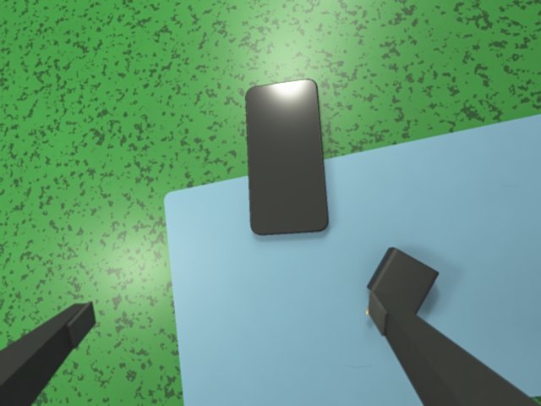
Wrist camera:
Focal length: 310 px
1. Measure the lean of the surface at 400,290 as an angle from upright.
90 degrees
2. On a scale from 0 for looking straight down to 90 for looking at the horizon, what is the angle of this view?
14 degrees
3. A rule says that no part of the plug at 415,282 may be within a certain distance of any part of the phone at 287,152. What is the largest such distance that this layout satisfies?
5.2 centimetres
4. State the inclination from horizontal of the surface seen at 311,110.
0 degrees
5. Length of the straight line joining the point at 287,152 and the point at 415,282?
14.9 centimetres
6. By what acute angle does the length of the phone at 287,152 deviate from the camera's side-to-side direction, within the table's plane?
87 degrees
